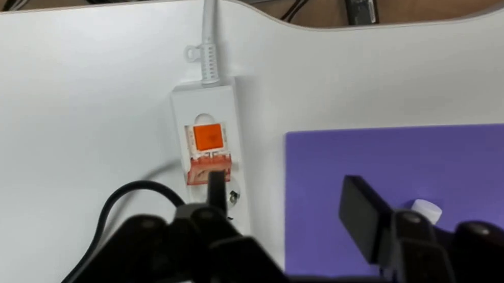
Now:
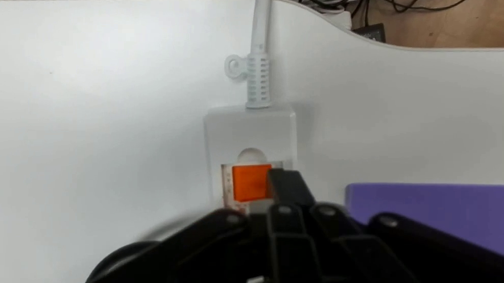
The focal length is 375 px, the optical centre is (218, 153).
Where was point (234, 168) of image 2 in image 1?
[194, 127]
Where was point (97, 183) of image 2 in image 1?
[103, 143]
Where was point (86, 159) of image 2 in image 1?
[93, 126]
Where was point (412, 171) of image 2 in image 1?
[331, 121]
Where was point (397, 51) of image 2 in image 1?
[313, 33]
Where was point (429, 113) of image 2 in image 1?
[340, 78]
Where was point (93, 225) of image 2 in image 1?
[103, 173]
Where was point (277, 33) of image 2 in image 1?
[223, 24]
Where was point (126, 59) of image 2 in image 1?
[114, 50]
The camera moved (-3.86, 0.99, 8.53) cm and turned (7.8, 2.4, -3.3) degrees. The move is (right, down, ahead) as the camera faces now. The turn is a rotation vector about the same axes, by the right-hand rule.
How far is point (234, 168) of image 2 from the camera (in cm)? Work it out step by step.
In image 1: (194, 127)
Lens distortion: small
Without the rotation = (194, 127) rotated by (-7.8, -2.4, 3.3) degrees = (178, 176)
Shift in x = 178 - 234 = -56 px
Pixels from centre = 178 - 218 = -40 px
Depth = (focal length · move right - pixels from centre · move ahead) / shift = (375 · (-3.86) - (-40) · 8.53) / (-56) = (-1447.5 - (-341.2)) / (-56) = -1106.3 / (-56) = 19.8 cm
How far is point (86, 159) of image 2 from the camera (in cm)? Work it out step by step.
In image 1: (93, 126)
Lens distortion: small
Without the rotation = (93, 126) rotated by (-7.8, -2.4, 3.3) degrees = (76, 169)
Shift in x = 76 - 86 = -10 px
Pixels from centre = 76 - 218 = -142 px
Depth = (focal length · move right - pixels from centre · move ahead) / shift = (375 · (-3.86) - (-142) · 8.53) / (-10) = (-1447.5 - (-1211.26)) / (-10) = -236.24 / (-10) = 23.6 cm
